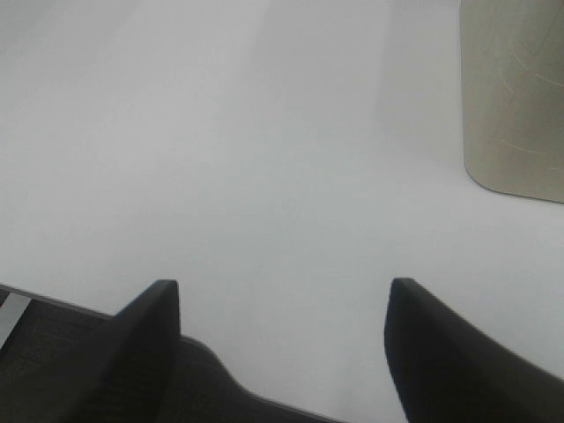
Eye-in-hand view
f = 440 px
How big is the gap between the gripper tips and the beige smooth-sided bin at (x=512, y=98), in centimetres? 26.3 cm
